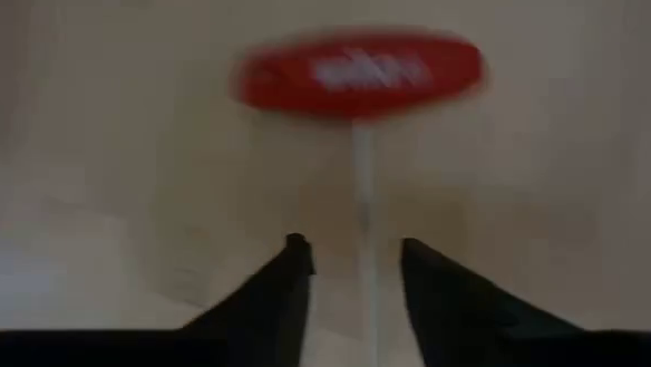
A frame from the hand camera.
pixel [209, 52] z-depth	5 in.
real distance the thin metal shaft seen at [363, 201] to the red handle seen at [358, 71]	2 in.
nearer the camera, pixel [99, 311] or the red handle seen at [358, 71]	The red handle seen at [358, 71].
